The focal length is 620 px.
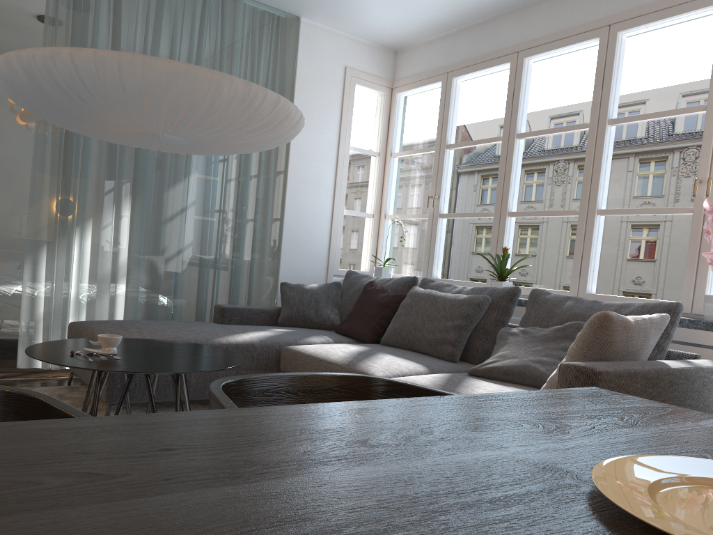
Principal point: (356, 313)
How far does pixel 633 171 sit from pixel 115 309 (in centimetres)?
6118

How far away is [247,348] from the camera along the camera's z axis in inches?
140

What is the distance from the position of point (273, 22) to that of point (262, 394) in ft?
13.7

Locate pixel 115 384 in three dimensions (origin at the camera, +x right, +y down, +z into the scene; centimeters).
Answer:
(-123, 36, 314)

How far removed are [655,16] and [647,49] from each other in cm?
2521

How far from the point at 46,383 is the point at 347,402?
3465 mm

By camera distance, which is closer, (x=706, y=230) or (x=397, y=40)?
(x=706, y=230)

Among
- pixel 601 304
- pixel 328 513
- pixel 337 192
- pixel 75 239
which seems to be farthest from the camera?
pixel 337 192

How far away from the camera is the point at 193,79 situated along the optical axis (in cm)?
247

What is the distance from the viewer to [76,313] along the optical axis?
4.07 meters

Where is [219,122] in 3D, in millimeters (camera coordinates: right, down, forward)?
(-610, -851, 2746)

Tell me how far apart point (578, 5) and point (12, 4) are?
344 centimetres

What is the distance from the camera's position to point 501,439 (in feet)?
2.83

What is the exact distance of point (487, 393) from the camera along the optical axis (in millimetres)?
1202

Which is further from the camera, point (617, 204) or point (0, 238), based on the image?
point (617, 204)

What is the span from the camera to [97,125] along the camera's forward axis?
2.88 m

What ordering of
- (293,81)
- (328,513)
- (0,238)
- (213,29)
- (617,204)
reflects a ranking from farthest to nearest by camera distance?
(617,204) > (293,81) > (213,29) > (0,238) > (328,513)

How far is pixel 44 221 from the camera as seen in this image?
12.8 feet

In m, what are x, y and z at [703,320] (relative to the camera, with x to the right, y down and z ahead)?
(1.66, 0.03, 2.95)

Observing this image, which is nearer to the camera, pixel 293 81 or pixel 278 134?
pixel 278 134

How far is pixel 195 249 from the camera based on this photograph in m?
4.48

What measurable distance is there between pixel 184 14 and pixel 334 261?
2.13m

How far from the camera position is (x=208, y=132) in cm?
283
